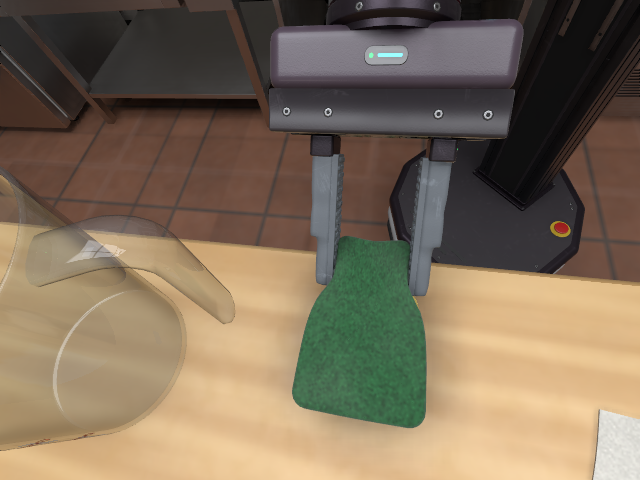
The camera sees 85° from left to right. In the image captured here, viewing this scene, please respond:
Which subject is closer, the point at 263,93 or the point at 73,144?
the point at 263,93

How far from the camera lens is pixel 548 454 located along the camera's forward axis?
0.19 meters

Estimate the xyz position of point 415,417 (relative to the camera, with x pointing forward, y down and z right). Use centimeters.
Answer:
(16.0, 8.2, 4.4)

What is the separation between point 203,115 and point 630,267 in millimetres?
1821

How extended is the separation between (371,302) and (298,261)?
3.62 inches

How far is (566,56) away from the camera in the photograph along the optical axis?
0.64m

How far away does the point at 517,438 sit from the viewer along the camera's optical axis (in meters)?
0.20

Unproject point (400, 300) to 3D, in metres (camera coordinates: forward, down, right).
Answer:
(0.184, 0.032, 0.043)

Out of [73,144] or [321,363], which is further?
[73,144]

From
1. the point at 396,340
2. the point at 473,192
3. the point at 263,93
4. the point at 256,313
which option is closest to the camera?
the point at 396,340

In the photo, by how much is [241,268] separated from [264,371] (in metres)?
0.08

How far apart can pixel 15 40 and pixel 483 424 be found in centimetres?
212.5

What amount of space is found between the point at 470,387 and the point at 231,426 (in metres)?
0.15

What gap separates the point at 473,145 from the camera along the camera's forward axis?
3.552 feet

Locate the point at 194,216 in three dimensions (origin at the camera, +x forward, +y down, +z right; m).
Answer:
(1.431, -0.097, -0.519)

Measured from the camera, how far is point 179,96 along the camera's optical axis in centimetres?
153.6

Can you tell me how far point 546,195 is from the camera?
968mm

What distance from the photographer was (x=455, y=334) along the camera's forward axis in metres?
0.23

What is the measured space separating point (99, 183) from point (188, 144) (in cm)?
44.0

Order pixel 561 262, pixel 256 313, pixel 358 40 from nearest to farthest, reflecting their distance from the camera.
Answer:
pixel 358 40
pixel 256 313
pixel 561 262

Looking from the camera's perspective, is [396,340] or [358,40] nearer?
[358,40]

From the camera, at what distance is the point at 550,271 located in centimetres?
87.4

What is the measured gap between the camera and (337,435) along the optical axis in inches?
8.21
